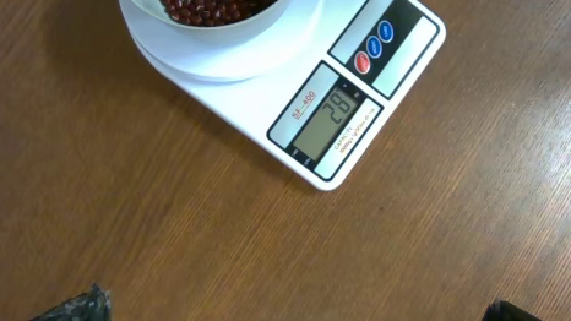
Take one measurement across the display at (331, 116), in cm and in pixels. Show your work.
Physical size ≈ 5.1 cm
Edges: (304, 152), (347, 96)
Size in the image = √((347 - 304)² + (152 - 96)²) = 71 px
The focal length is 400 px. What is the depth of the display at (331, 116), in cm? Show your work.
Depth = focal length × physical size / size in the image = 400 × 5.1 / 71 = 28.7 cm
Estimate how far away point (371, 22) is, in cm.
28.6
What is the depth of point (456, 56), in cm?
30.4
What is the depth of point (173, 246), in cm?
29.0
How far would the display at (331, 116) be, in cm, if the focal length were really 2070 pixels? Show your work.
Depth = focal length × physical size / size in the image = 2070 × 5.1 / 71 = 148.7 cm
